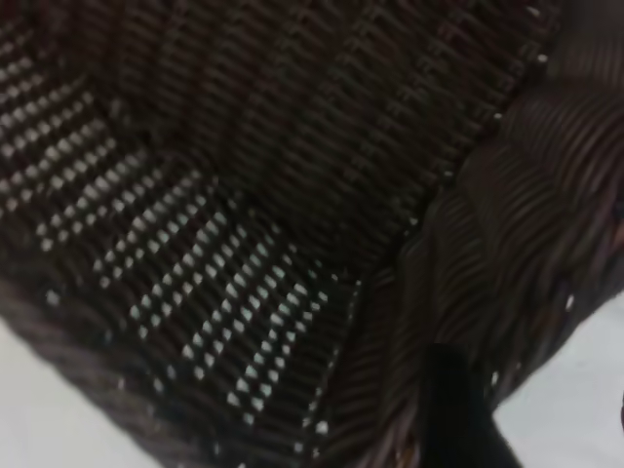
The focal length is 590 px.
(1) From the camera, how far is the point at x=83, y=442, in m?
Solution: Around 0.338 m
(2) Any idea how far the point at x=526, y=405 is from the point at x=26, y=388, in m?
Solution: Around 0.270 m
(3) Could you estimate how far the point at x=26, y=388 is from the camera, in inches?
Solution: Around 13.5 in
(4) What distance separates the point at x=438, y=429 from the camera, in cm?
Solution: Around 9.3 cm
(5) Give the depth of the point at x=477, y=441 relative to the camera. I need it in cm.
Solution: Around 8.9 cm
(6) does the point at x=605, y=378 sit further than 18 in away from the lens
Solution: No
